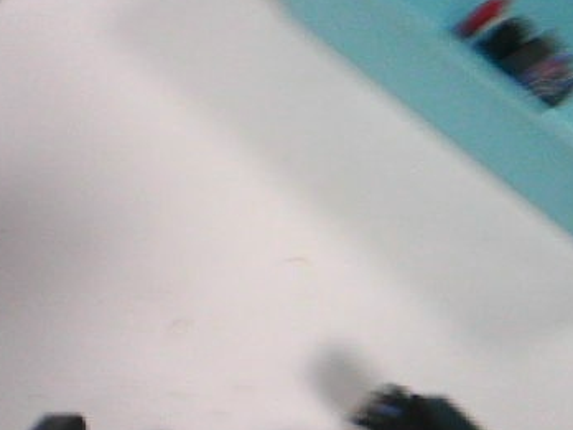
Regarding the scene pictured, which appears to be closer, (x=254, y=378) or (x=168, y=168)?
(x=254, y=378)

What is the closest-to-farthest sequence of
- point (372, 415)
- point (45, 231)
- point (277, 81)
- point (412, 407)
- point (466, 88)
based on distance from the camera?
1. point (412, 407)
2. point (372, 415)
3. point (466, 88)
4. point (45, 231)
5. point (277, 81)

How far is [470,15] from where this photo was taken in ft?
1.730

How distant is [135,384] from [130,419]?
1.9 cm

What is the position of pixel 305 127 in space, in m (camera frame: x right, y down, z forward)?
(0.012, -0.057, 0.526)

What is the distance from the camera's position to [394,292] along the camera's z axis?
48.9cm

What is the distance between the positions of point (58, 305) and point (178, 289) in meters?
0.072

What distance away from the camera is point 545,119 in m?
0.418

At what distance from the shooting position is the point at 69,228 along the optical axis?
0.498 meters

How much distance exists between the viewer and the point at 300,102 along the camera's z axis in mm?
532

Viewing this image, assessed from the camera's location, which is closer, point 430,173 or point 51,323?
point 51,323

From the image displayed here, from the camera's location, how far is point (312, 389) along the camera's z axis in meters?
0.467

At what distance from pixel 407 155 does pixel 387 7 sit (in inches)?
4.31

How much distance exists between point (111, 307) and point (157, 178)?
8.7 cm

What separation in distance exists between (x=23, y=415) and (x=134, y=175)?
158 mm

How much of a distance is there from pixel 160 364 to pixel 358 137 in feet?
0.625

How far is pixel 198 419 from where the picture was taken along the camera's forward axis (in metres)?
0.459

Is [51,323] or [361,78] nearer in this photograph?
[51,323]

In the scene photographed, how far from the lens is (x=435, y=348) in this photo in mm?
477

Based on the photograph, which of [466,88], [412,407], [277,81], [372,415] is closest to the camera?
[412,407]

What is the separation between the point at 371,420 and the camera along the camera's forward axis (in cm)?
38.7

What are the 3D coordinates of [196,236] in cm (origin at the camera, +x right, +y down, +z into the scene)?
(-5.6, 1.3, 49.8)

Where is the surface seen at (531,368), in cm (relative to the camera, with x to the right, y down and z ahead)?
(14.2, 8.9, 47.5)
